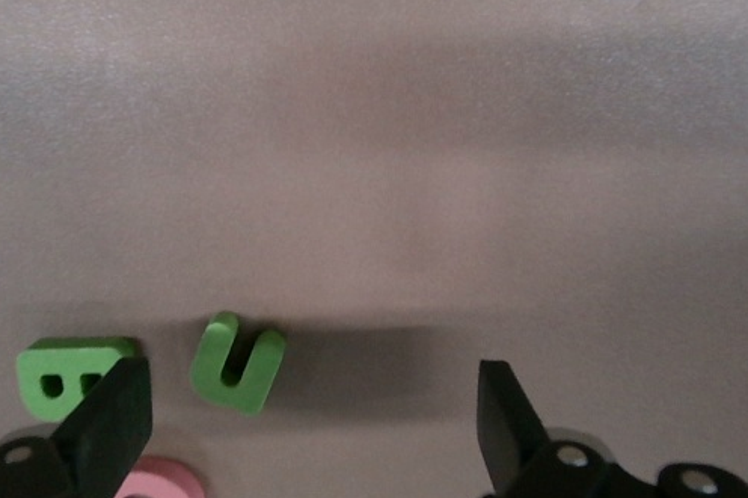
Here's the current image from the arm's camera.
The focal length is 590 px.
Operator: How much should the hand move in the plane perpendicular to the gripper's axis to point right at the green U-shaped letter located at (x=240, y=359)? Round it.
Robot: left by 2 centimeters, then up by 1 centimeter
